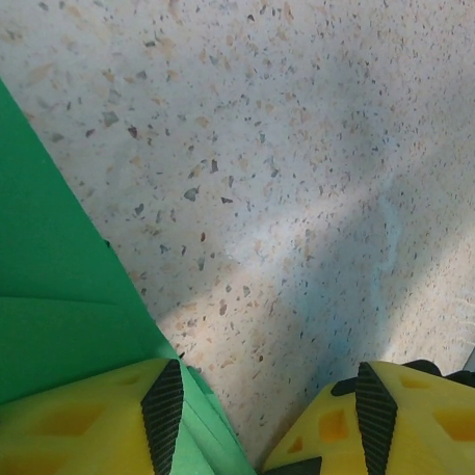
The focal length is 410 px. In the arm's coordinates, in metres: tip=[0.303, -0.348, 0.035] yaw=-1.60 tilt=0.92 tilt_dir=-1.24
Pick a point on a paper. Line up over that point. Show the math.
Paper: at (4, 294)
Spot straight below the gripper: (198, 346)
Gap right in the image ~ -0.045 m
Gap up in the image ~ 0.027 m
Image right, in the arm's axes = (cos(yaw), sin(yaw)) = (cos(-1.60), sin(-1.60)) = (-0.029, -1.000)
Image up, in the arm's axes = (-sin(yaw), cos(yaw)) = (1.000, -0.029)
Move = gap right * image right + gap up * image up = -0.045 * (-0.029, -1.000) + 0.027 * (1.000, -0.029) = (0.028, 0.044) m
Goal = tip + move = (0.303, -0.348) + (0.028, 0.044) = (0.331, -0.304) m
Length of the move = sqrt(0.028**2 + 0.044**2) = 0.052 m
Already lined up (within 0.02 m)? 0.052 >= 0.02, so no
